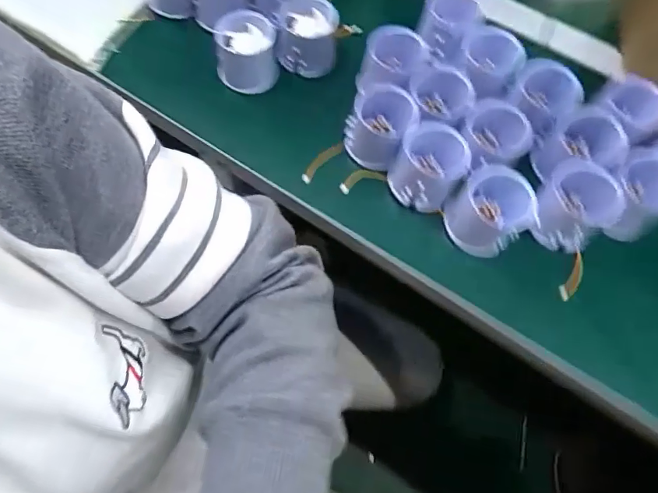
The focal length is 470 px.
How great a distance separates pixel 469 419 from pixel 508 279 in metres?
0.58

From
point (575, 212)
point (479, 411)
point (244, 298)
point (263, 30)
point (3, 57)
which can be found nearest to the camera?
point (3, 57)

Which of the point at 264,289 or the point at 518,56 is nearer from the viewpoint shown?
the point at 264,289

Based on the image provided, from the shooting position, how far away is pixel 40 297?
0.636 ft

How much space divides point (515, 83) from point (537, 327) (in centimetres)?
22.4

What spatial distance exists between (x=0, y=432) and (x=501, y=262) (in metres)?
0.39

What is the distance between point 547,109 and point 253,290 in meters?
0.31

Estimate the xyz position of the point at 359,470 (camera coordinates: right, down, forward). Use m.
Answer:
(0.057, 0.440, 0.953)

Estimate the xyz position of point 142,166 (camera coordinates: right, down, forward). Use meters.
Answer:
(-0.093, -0.040, 0.224)

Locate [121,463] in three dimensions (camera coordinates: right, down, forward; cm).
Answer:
(-10.6, 11.0, 23.7)

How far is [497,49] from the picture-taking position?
1.394 ft

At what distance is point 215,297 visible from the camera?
0.822 feet

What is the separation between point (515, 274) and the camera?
445 mm

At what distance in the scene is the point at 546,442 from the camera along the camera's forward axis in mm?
874

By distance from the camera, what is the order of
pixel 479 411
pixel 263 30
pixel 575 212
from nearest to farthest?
1. pixel 575 212
2. pixel 263 30
3. pixel 479 411

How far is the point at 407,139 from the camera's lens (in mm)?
380

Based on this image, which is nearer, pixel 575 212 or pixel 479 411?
pixel 575 212

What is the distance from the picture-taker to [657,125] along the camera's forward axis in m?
0.42

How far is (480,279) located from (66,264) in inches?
14.46

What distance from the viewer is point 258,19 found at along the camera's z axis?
43.0cm

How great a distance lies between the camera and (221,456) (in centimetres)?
21.7
